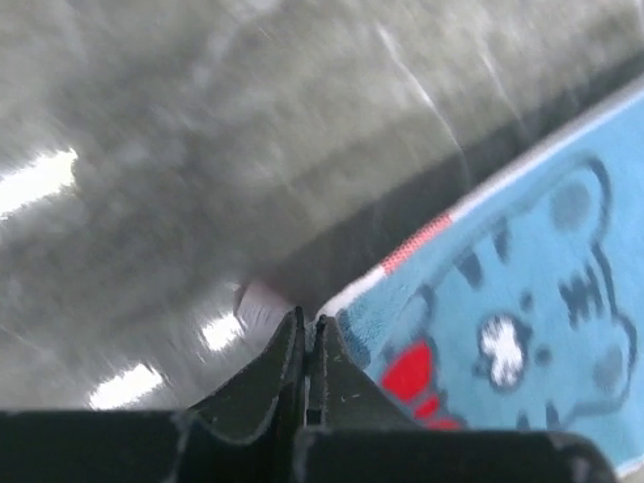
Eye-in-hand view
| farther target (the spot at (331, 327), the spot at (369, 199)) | spot at (369, 199) |
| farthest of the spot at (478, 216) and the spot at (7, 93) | spot at (478, 216) |
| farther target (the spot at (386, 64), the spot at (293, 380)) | spot at (386, 64) |
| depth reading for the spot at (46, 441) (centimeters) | 3.3 |
